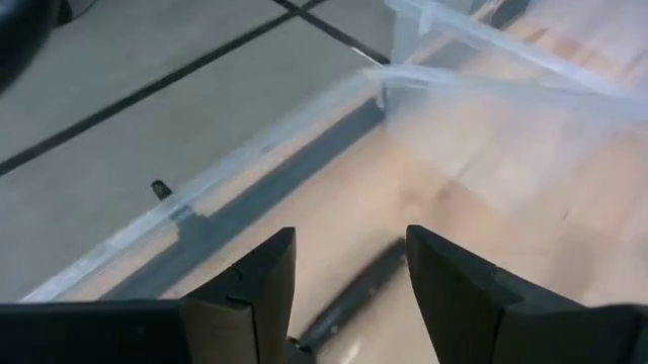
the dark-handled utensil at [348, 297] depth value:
25.2cm
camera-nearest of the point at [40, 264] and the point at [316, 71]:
the point at [40, 264]
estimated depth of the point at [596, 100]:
35.8cm
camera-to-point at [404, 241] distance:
27.6cm
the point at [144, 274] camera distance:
26.4cm
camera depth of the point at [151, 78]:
173.2cm
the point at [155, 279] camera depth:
26.2cm
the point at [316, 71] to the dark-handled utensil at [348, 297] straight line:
163.5cm
